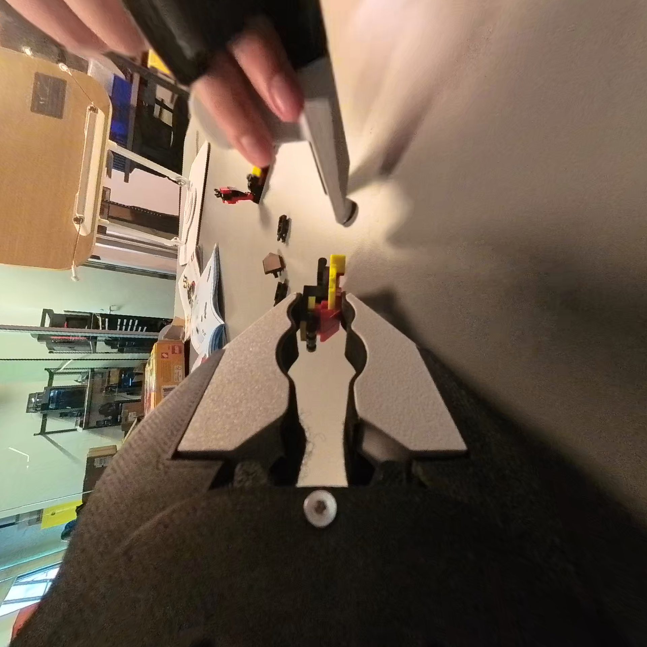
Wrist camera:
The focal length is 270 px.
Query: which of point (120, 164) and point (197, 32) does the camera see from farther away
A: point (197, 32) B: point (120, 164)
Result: B
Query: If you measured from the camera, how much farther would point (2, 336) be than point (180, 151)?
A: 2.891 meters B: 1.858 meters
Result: B
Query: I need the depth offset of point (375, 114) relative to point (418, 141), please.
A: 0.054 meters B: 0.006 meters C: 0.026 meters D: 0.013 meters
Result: C
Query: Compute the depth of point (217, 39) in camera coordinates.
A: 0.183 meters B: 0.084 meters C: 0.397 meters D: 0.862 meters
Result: B
